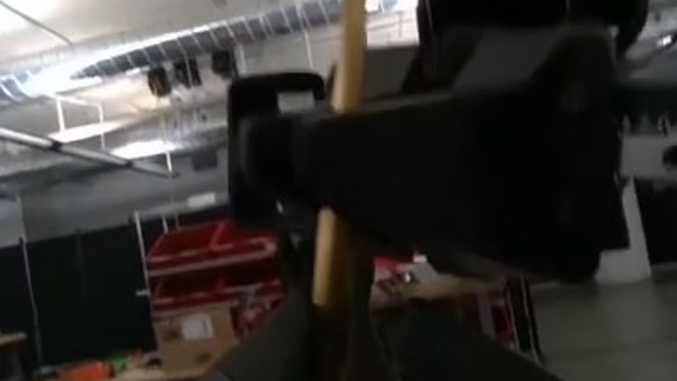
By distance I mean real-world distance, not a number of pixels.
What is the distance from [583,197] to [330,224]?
6.5 cm

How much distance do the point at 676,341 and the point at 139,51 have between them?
4318 mm

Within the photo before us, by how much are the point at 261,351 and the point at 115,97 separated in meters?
5.15

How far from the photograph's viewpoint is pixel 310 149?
9.3 cm

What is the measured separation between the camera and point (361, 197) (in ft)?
0.32

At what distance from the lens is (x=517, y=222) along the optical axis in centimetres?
12.3

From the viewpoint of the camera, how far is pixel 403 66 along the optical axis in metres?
0.15

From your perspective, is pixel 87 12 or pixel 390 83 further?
pixel 87 12

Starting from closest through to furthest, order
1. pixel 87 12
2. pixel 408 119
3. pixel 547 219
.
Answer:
pixel 408 119 < pixel 547 219 < pixel 87 12

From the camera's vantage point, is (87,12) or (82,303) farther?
(82,303)

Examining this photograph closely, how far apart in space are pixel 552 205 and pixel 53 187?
17.816ft

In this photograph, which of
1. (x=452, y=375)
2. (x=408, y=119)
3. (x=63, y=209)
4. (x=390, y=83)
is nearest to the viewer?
(x=452, y=375)

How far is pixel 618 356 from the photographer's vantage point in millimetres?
3762

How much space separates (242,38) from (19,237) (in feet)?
8.92

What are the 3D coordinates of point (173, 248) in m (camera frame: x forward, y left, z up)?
(3.825, 1.173, -0.410)

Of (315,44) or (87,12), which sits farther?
(315,44)

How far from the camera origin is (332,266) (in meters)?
0.10

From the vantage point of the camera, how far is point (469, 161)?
0.11 m

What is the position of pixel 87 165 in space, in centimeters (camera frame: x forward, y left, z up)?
(490.0, 228.3, 22.9)

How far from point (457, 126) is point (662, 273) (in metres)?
6.15

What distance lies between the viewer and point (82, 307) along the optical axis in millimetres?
4183

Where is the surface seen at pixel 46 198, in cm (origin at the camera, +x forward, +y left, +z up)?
(483.4, 264.0, -7.6)

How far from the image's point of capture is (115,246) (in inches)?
172.78
